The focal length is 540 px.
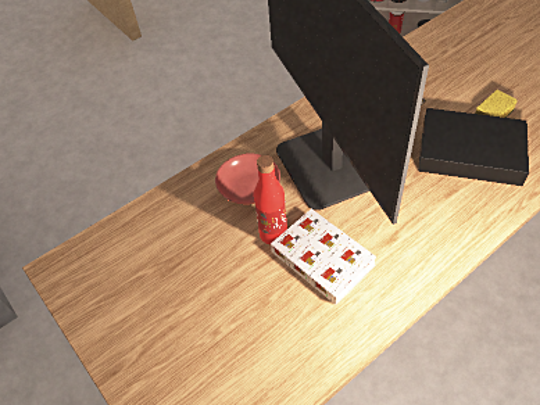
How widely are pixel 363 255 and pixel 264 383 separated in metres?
0.311

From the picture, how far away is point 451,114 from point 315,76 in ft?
1.269

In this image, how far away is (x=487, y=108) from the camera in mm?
1288

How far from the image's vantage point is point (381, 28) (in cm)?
76.4

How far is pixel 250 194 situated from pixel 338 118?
0.284 metres

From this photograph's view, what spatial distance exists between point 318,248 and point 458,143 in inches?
16.60

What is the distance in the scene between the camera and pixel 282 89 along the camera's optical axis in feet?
9.218

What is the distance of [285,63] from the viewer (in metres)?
1.252

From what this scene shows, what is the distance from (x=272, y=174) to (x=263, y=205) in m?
0.076

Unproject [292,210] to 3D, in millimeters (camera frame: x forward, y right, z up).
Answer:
(1189, 50, -17)

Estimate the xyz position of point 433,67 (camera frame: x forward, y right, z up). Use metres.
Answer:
(1.448, 0.445, 0.368)

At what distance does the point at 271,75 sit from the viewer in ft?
9.456

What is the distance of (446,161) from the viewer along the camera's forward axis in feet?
3.879

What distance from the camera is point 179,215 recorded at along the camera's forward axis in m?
1.202

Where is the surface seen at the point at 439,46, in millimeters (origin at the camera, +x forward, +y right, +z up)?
(1500, 477, 439)

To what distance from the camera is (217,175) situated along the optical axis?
1.223 metres

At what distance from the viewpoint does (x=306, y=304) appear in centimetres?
104.8
